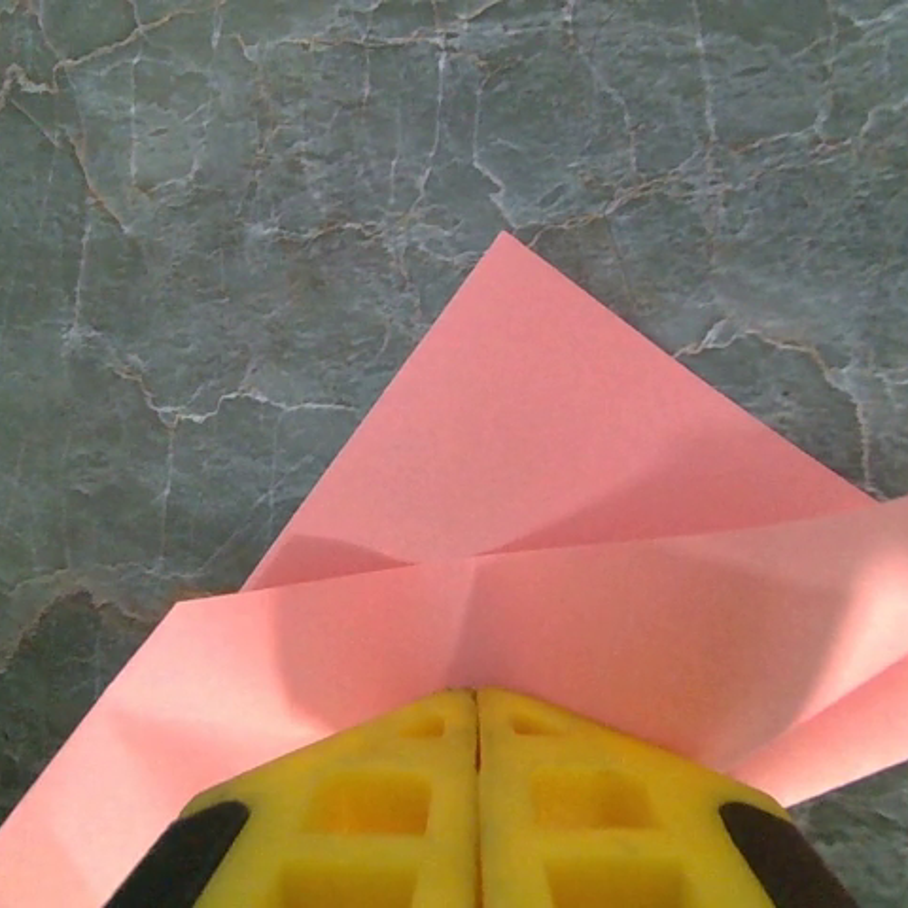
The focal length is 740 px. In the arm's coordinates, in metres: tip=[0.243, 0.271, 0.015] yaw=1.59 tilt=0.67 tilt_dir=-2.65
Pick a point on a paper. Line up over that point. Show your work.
Paper: at (553, 519)
Where the gripper would land: (489, 723)
Error right in the picture ≈ 0.009 m
Error up in the picture ≈ 0.026 m
Picture right, in the arm's axes = (cos(yaw), sin(yaw)) = (cos(1.59), sin(1.59)) = (-0.019, 1.000)
Picture up, in the arm's axes = (-sin(yaw), cos(yaw)) = (-1.000, -0.019)
Move = error right * picture right + error up * picture up = 0.009 * (-0.019, 1.000) + 0.026 * (-1.000, -0.019) = (-0.026, 0.009) m
Target = tip + move = (0.243, 0.271) + (-0.026, 0.009) = (0.217, 0.280) m
Length of the move = sqrt((-0.026)^2 + 0.009^2) = 0.028 m
Already lined up (within 0.02 m)? 0.028 >= 0.02, so no
